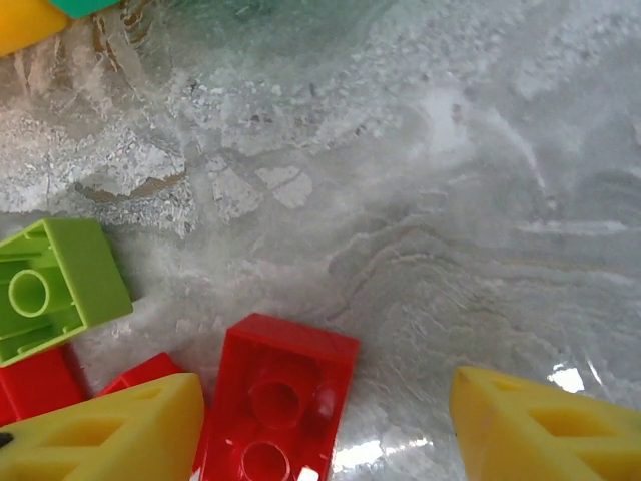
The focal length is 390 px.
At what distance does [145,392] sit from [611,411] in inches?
3.46

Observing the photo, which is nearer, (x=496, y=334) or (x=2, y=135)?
(x=496, y=334)

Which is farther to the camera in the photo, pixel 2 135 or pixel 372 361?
pixel 2 135

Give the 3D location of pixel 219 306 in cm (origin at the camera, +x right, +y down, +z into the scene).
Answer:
(-3.1, 2.0, 12.0)

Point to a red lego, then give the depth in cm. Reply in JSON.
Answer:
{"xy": [275, 402], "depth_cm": 9.5}

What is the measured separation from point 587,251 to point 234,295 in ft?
0.32

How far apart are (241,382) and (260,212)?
47 mm

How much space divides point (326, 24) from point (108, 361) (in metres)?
0.12

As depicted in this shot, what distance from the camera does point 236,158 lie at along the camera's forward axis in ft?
0.38

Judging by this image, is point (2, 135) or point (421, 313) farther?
point (2, 135)

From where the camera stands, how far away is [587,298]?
0.10 meters

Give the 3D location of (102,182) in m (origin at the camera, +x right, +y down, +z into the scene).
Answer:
(-0.071, -0.019, 0.125)

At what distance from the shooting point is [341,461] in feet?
0.38

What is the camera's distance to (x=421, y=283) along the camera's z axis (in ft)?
0.35

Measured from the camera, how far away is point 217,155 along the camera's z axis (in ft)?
0.39

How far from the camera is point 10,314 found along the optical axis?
0.362 feet

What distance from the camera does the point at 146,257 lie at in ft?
0.41

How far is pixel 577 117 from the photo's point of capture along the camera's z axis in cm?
9.9
